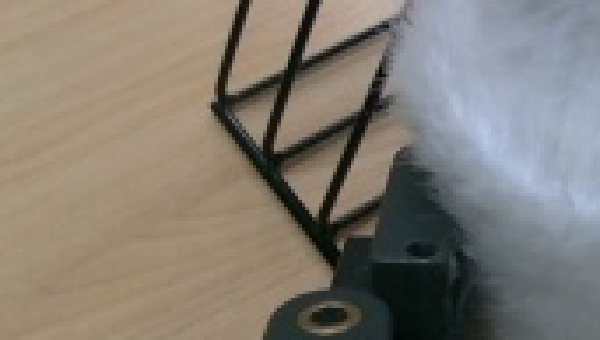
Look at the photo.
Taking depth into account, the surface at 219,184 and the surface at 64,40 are 0.089 meters apart.
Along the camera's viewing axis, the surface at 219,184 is 0.239 meters out.
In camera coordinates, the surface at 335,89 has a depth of 0.257 meters.
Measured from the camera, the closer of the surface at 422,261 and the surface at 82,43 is the surface at 422,261.
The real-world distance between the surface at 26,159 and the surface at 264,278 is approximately 0.088 meters.
